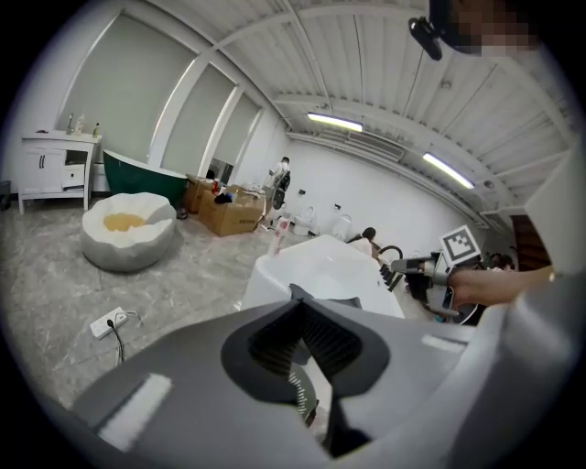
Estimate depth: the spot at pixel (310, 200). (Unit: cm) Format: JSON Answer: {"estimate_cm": 381.7}
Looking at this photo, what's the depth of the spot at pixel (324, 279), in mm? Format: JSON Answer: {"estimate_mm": 1467}
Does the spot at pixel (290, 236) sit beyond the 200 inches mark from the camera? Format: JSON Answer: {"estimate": false}
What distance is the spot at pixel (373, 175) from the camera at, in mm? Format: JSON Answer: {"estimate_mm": 3168}
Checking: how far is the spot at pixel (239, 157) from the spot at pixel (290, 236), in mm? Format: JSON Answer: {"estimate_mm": 2235}
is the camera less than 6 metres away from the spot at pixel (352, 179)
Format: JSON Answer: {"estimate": true}
